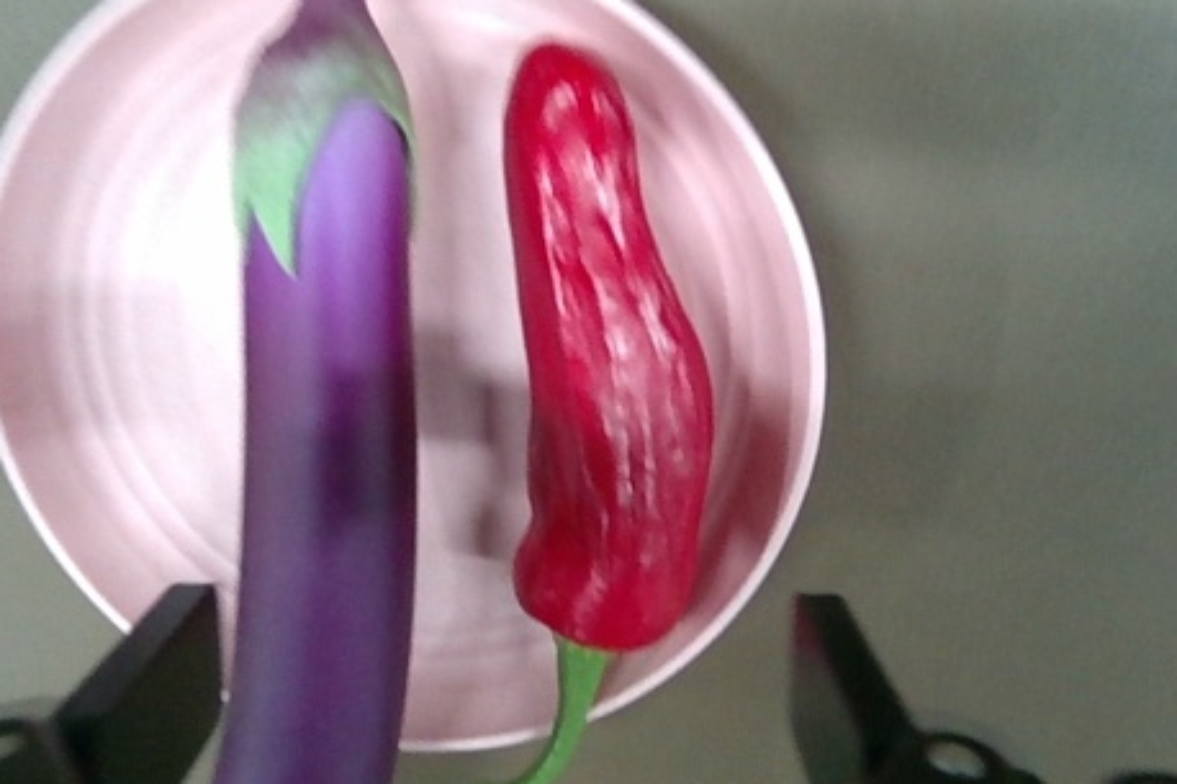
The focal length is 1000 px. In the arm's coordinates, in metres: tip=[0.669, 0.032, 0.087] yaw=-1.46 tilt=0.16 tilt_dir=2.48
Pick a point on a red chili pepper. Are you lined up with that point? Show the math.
Red chili pepper: at (605, 571)
Where the gripper would land: (550, 511)
Offset right in the image ≈ 0.012 m
Offset up in the image ≈ -0.011 m
Image right, in the arm's axes = (cos(yaw), sin(yaw)) = (cos(-1.46), sin(-1.46)) = (0.111, -0.994)
Image up, in the arm's axes = (-sin(yaw), cos(yaw)) = (0.994, 0.111)
Move = offset right × image right + offset up × image up = 0.012 × (0.111, -0.994) + (-0.011) × (0.994, 0.111) = (-0.010, -0.013) m
Goal = tip + move = (0.669, 0.032) + (-0.010, -0.013) = (0.659, 0.019) m
Length of the move = √((-0.010)² + (-0.013)²) = 0.016 m
Lined up (within 0.02 m)? 0.016 < 0.02, so yes
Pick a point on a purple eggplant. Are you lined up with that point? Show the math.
Purple eggplant: at (325, 579)
Where the gripper would land: (550, 511)
Offset right in the image ≈ -0.044 m
Offset up in the image ≈ -0.007 m
Image right, in the arm's axes = (cos(yaw), sin(yaw)) = (cos(-1.46), sin(-1.46)) = (0.111, -0.994)
Image up, in the arm's axes = (-sin(yaw), cos(yaw)) = (0.994, 0.111)
Move = offset right × image right + offset up × image up = -0.044 × (0.111, -0.994) + (-0.007) × (0.994, 0.111) = (-0.012, 0.043) m
Goal = tip + move = (0.669, 0.032) + (-0.012, 0.043) = (0.657, 0.075) m
Length of the move = √((-0.012)² + 0.043²) = 0.045 m
Lined up (within 0.02 m)? 0.045 ≥ 0.02, so no
